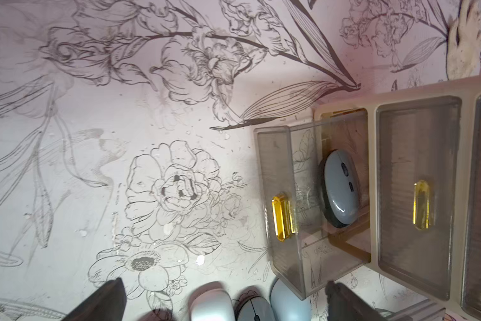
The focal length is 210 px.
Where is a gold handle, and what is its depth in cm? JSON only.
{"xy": [423, 214], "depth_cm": 21.6}
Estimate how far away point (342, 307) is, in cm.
8.3
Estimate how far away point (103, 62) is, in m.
0.195
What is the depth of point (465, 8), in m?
0.460
